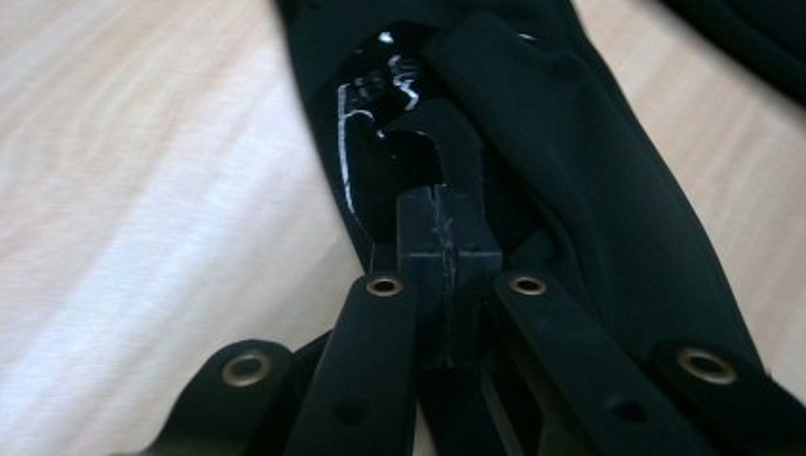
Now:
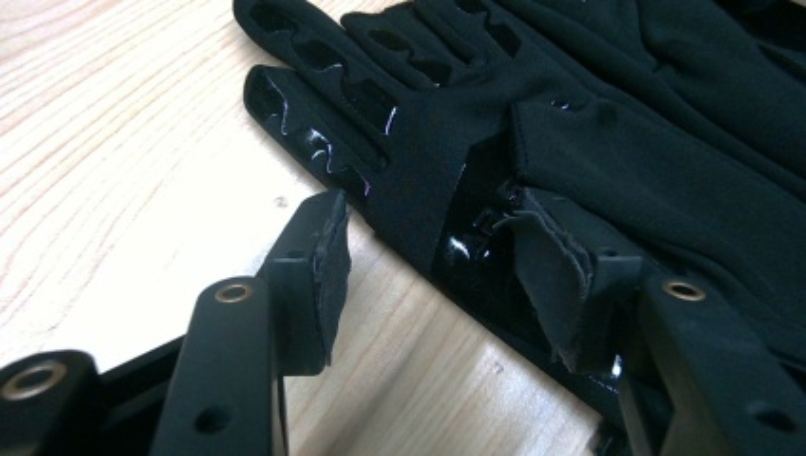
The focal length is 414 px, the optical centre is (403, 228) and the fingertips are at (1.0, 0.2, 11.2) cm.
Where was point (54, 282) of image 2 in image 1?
[129, 148]
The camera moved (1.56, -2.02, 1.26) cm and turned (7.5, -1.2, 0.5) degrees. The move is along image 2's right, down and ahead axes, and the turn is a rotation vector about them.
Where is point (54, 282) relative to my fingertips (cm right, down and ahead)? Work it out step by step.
Match in image 1: (129, 148)
Lens distortion: small
With the camera's turn undone = (129, 148) rotated by (-7.5, 1.2, -0.5) degrees = (145, 206)
Disparity in x = 145 − 54 = 91 px
Pixels from centre = 145 − 403 = -258 px
Depth = (focal length × move right − pixels from centre × move ahead) ÷ disparity = (414 × 1.56 − (-258) × 1.26) ÷ 91 = (645.84 − (-325.08)) ÷ 91 = 970.92 ÷ 91 = 10.7 cm
Right of the camera = (x − centre x) × depth ÷ focal length = (54 − 403) × 10.7 ÷ 414 = -9.0 cm
Down from the camera = (y − centre y) × depth ÷ focal length = (282 − 228) × 10.7 ÷ 414 = 1.4 cm
Offset = (right, down, depth) − fingertips = (-9.0, 1.4, 10.7) − (1.0, 0.2, 11.2) = (-10.0, 1.2, -0.5) cm
Between the fingers? no
